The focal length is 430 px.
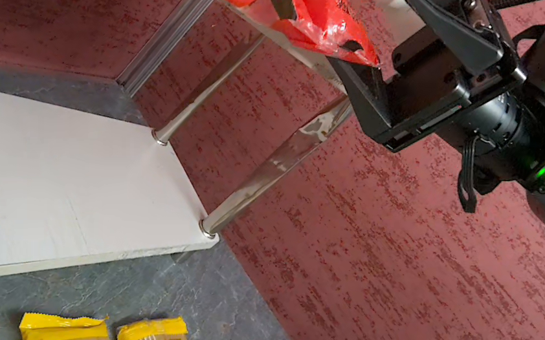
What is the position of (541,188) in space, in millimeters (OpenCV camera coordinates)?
(198, 12, 338)

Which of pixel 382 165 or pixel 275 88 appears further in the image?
pixel 275 88

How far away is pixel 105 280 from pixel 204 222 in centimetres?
15.3

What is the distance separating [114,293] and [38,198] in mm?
149

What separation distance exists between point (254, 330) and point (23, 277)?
36.0 cm

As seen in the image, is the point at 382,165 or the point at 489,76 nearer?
the point at 489,76

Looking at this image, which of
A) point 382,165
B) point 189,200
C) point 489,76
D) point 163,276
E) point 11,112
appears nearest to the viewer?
point 489,76

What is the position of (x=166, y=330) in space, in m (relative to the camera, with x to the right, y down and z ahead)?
(-0.122, 0.170, 0.499)

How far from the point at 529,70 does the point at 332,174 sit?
0.44m

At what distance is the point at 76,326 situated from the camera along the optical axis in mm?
416

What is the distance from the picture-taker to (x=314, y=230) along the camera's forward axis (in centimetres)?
78.5

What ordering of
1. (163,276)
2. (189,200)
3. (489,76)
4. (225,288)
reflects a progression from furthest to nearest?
(225,288) → (189,200) → (163,276) → (489,76)

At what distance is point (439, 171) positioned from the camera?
2.328 ft

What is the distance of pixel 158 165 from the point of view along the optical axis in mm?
623

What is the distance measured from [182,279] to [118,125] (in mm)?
222

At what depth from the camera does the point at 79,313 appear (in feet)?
1.49

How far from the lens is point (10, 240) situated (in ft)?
1.19

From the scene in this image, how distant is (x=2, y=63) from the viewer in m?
0.60

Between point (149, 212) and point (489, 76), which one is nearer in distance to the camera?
point (489, 76)

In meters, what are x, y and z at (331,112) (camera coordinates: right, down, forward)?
(0.070, -0.067, 0.543)

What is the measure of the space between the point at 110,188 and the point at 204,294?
218 mm

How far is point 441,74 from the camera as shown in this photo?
303 mm

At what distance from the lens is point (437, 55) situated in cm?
31.4
